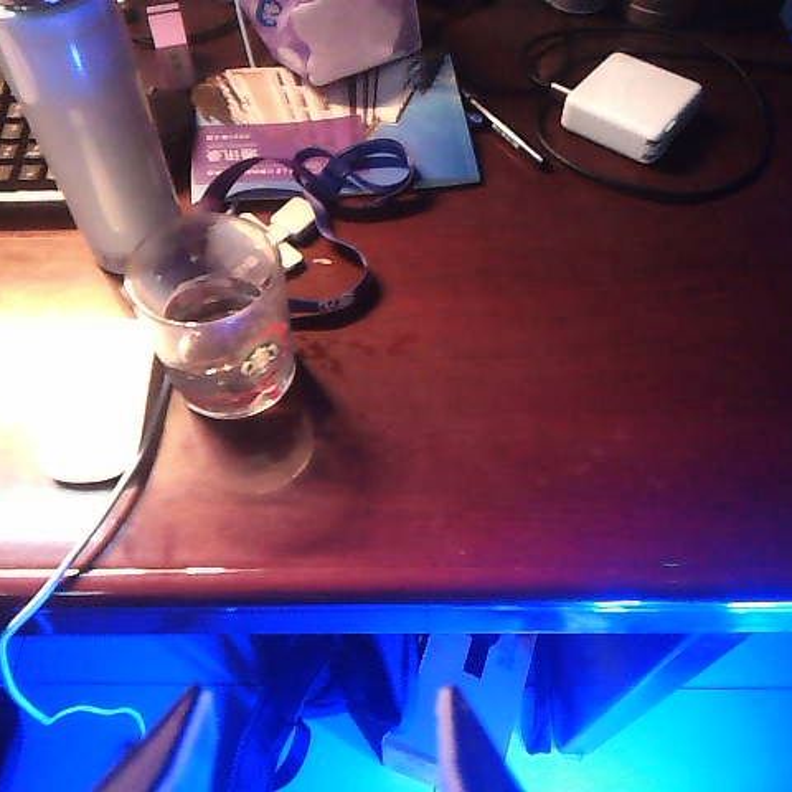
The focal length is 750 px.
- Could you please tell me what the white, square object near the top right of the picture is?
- A power adapter
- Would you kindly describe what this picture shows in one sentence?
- A glossy reddish-brown wooden desk holds a clear glass with some liquid in it, a tall bottle-like container, part of a keyboard, a dark lanyard, a pen and a white power adapter, with bright blue light below the desk edge.
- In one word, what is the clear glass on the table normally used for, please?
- Drinking
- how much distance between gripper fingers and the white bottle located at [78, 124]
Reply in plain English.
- Something like 39.6 cm.
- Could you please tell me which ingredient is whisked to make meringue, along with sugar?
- Egg whites
